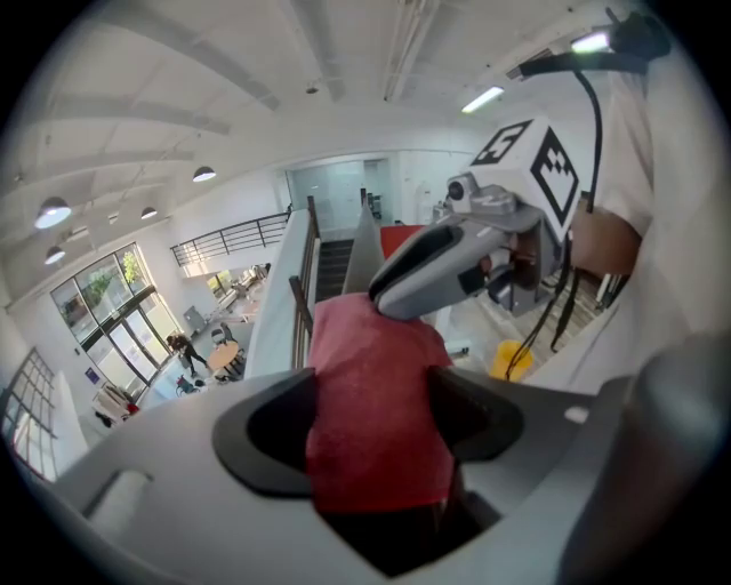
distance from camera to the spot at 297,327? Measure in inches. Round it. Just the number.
101
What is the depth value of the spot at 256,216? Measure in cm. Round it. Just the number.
365
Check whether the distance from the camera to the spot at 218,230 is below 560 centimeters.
yep
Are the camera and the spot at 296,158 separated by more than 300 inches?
nope
